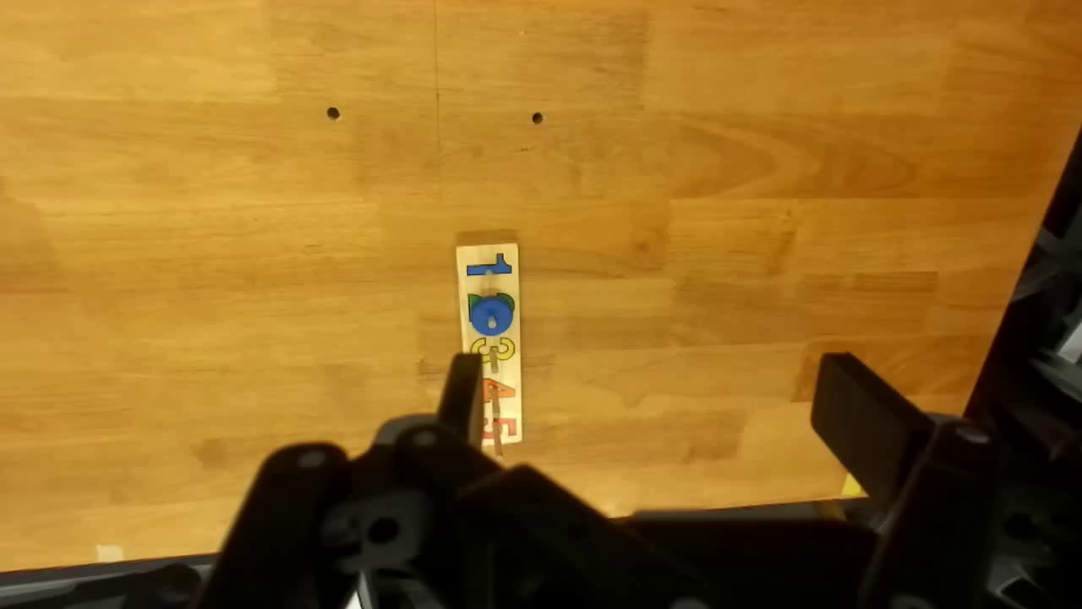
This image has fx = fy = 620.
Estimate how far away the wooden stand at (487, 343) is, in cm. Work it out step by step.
Real size ≈ 5.5 cm
Edge pixels: (461, 344), (520, 343)
Size in the image = √((520 - 461)² + (344 - 343)²) = 59 px
Depth = focal length · real size / size in the image = 620 · 5.5 / 59 = 57.8 cm
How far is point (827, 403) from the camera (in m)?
0.157
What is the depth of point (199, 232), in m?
0.510
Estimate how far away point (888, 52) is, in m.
0.520
